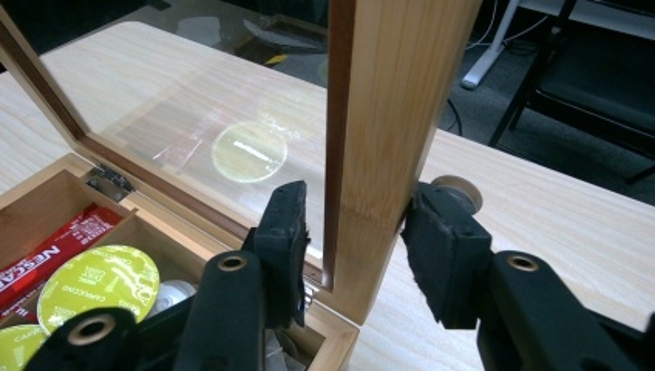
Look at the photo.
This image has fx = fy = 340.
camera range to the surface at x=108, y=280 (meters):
0.18
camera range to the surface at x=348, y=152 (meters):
0.08
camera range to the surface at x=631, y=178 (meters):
1.18
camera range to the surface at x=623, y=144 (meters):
0.79
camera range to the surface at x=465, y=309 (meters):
0.08
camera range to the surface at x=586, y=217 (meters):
0.30
